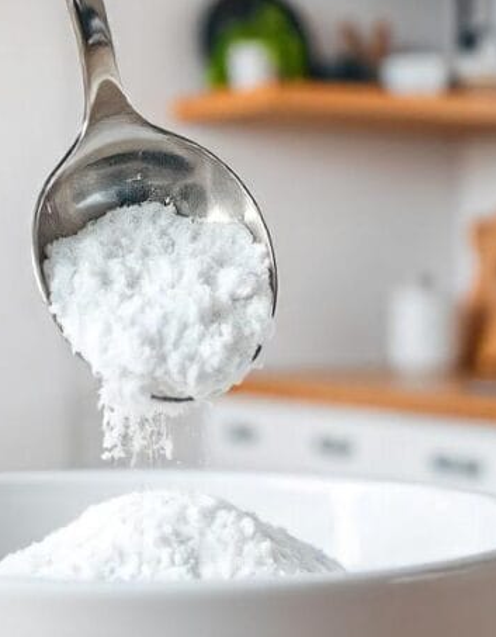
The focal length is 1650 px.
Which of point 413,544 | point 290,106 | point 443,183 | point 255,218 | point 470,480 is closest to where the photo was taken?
point 413,544

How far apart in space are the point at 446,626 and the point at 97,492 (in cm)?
31

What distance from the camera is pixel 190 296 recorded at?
2.56 feet

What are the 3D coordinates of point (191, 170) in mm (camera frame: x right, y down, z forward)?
(-31, -80, 894)

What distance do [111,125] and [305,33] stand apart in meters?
2.88

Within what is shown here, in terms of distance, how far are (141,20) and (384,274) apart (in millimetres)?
827

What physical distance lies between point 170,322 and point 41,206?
144 mm

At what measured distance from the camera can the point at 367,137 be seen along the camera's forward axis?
3811 millimetres

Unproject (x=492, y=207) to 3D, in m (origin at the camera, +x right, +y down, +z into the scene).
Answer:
(0.57, -0.26, 3.88)

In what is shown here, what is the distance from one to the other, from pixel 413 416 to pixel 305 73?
0.97 m

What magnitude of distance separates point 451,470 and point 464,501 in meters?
2.11

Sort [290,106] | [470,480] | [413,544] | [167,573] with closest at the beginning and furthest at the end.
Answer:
[167,573], [413,544], [470,480], [290,106]

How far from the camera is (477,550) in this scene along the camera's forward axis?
0.71 meters

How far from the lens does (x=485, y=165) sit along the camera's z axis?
3902 mm

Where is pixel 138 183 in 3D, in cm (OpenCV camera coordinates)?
(-6, -7, 89)

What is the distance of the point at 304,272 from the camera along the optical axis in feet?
12.2

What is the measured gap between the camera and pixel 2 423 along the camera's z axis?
332 centimetres

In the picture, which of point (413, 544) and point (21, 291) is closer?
point (413, 544)

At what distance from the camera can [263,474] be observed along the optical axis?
0.83m

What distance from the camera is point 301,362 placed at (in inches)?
147

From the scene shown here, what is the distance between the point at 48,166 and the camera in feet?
11.2

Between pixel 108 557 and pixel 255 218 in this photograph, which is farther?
pixel 255 218

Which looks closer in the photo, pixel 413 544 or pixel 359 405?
pixel 413 544
